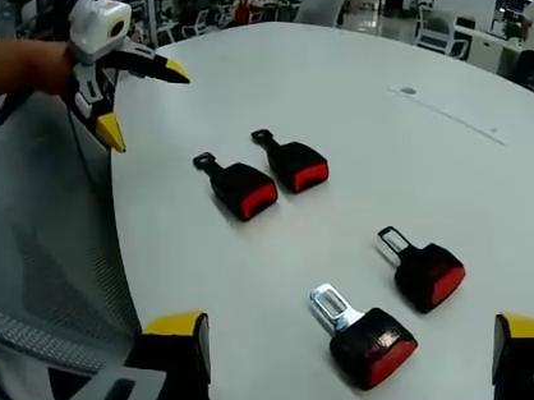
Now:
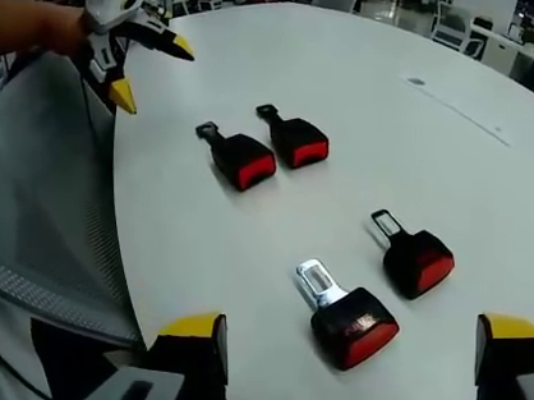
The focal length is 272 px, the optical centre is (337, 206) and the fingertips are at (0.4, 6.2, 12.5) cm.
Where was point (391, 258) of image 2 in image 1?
[402, 275]
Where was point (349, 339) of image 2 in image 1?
[369, 360]
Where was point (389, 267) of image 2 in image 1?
[401, 284]
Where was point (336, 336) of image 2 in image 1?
[356, 358]
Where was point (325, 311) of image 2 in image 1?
[342, 334]
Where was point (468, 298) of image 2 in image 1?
[481, 304]
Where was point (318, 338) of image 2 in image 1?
[338, 361]
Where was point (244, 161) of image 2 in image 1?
[245, 191]
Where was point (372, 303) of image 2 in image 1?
[389, 322]
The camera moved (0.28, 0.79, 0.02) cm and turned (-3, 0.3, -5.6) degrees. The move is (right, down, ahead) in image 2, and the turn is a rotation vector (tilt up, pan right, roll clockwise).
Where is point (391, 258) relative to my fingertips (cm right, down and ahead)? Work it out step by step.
In image 1: (402, 275)
Lens distortion: small
With the camera's turn undone = (402, 275) rotated by (3, -0.3, 5.6) degrees = (393, 266)
Parallax in y = 266 - 258 = 8 px, too small to triangulate
Estimated depth ≈ 22.9 cm
Right of the camera ≈ 4.7 cm
Down from the camera ≈ 4.5 cm
Offset = (right, down, depth) - fingertips = (4.7, 4.5, 22.9) - (0.4, 6.2, 12.5) = (4.3, -1.7, 10.4) cm
Between the fingers? no
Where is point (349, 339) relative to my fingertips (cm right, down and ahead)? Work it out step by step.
In image 1: (369, 360)
Lens distortion: too large to triangulate
Estimated depth ≈ 16.7 cm
Right of the camera ≈ 0.8 cm
Down from the camera ≈ 9.0 cm
Offset = (right, down, depth) - fingertips = (0.8, 9.0, 16.7) - (0.4, 6.2, 12.5) = (0.4, 2.8, 4.2) cm
Between the fingers? no
